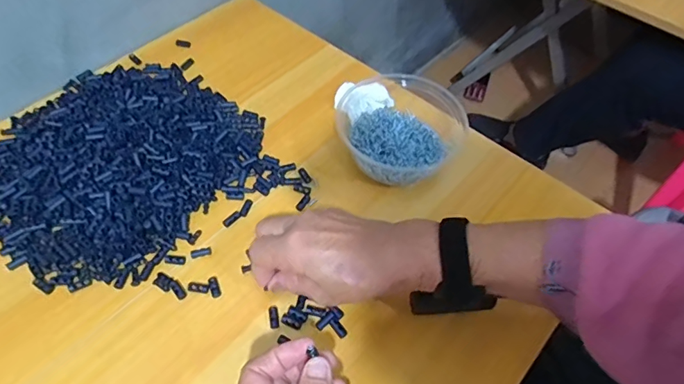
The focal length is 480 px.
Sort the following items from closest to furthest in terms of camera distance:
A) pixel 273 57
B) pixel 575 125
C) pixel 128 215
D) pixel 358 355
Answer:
pixel 358 355, pixel 128 215, pixel 273 57, pixel 575 125

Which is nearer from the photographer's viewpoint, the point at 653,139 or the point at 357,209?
the point at 357,209

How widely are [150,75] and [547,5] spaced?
0.861 m

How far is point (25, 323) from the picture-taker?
16.63 inches

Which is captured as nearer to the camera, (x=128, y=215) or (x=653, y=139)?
(x=128, y=215)

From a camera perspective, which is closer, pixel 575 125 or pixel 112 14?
pixel 112 14

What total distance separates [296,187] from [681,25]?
683 mm

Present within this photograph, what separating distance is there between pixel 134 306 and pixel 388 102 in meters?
0.353

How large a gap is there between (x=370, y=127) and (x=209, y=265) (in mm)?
225

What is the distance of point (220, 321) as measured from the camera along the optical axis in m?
0.429

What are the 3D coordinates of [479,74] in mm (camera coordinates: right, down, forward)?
(385, -330, 1357)

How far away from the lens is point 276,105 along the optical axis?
590 millimetres

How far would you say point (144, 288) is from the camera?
0.443m

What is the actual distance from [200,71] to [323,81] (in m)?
0.158

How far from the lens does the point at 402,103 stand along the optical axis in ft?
1.961

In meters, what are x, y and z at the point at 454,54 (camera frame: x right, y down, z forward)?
(0.346, -0.425, 1.491)

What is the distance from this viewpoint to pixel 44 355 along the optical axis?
0.406 m

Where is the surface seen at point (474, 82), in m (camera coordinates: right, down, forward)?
(0.374, -0.311, 1.367)

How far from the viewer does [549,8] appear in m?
1.057

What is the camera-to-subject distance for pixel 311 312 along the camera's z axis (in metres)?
0.434

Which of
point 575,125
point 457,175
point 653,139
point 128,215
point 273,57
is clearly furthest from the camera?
point 653,139

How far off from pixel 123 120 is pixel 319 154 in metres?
0.219

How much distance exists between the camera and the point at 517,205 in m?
0.554
